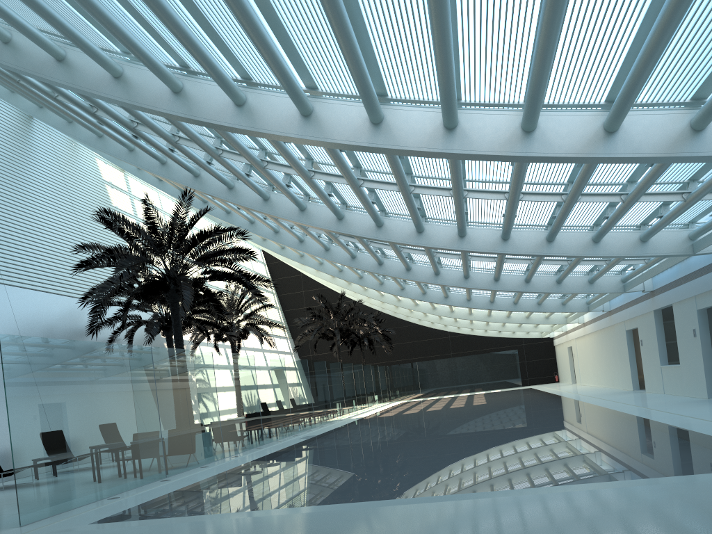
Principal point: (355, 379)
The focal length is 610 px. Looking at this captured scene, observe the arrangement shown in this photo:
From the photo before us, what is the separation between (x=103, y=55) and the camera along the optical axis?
8084 millimetres

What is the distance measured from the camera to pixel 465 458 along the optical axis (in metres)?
10.0

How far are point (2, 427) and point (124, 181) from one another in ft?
52.9

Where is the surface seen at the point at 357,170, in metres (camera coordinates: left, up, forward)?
(-0.03, 3.85, 11.13)

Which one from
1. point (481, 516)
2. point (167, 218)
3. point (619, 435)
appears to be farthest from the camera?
point (167, 218)

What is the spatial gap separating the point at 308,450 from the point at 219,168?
7232mm

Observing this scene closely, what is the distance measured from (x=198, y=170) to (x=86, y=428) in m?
7.84

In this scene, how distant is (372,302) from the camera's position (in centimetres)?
3874

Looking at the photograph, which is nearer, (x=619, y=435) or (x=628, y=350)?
(x=619, y=435)

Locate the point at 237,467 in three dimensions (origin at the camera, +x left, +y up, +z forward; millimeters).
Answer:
(2516, -1863, 12867)

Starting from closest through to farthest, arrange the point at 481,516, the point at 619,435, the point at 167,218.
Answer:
the point at 481,516
the point at 619,435
the point at 167,218

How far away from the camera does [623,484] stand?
253 inches

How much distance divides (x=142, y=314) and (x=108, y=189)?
5954mm

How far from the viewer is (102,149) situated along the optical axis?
50.6 feet

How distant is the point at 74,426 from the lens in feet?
31.4

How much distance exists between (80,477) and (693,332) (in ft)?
48.1

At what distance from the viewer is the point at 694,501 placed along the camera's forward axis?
5.27 m

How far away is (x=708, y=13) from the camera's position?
5458 mm

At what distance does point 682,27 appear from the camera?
81.5 feet

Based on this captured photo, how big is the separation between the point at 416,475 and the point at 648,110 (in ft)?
18.2

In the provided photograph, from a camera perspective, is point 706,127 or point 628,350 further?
point 628,350

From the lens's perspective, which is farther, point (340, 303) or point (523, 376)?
point (523, 376)

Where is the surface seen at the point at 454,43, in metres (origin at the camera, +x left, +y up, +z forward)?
(-1.03, 3.53, 6.36)
